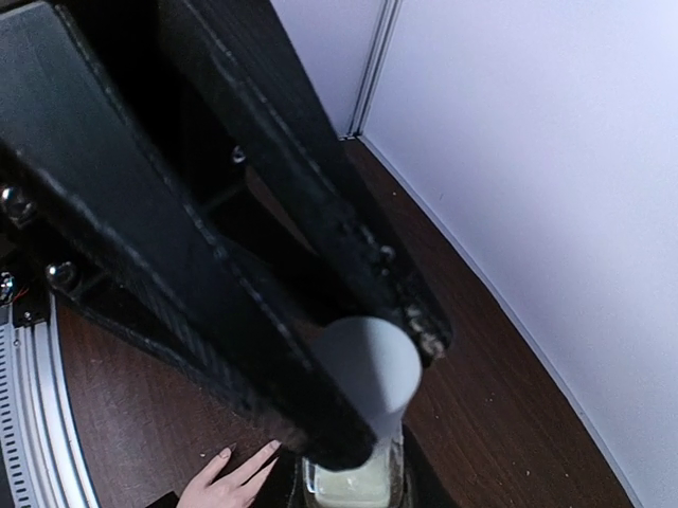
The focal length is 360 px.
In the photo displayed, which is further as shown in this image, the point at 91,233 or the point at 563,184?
the point at 563,184

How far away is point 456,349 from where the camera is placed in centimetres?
54.3

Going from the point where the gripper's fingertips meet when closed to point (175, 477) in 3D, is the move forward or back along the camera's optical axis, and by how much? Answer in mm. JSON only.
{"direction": "forward", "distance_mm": 248}

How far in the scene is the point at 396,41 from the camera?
2.258ft

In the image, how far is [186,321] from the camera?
0.125 feet

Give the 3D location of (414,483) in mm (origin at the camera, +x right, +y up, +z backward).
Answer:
(14, -47, -62)

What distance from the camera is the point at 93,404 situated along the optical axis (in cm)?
36.1

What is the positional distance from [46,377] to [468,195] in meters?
0.776

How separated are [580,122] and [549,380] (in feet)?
1.427

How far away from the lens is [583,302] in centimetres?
50.3

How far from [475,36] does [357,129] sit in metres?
0.411

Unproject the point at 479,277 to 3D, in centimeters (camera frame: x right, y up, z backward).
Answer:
(26.0, -5.0, -65.6)

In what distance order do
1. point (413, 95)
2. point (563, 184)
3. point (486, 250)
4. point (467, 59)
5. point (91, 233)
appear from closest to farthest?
point (91, 233) < point (563, 184) < point (467, 59) < point (486, 250) < point (413, 95)

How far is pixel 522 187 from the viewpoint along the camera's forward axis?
0.558 metres

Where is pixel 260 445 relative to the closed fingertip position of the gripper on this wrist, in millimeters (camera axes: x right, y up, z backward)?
(-105, -185, -302)

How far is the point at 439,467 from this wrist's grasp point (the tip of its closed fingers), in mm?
423

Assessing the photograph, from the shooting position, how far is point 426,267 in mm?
637

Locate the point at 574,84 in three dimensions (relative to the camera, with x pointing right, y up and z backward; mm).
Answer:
(343, 249, -419)

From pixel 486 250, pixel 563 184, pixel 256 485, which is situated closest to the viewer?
pixel 256 485

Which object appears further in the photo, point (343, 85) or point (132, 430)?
point (343, 85)

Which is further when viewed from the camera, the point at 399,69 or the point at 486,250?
the point at 399,69

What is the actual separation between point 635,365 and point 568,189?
1.017ft

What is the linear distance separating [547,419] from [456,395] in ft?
0.601

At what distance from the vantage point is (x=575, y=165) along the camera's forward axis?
1.515 ft

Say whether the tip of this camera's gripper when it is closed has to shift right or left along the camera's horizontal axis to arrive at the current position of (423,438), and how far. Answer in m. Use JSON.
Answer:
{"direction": "right", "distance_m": 0.108}

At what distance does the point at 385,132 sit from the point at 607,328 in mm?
630

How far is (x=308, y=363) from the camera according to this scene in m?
0.043
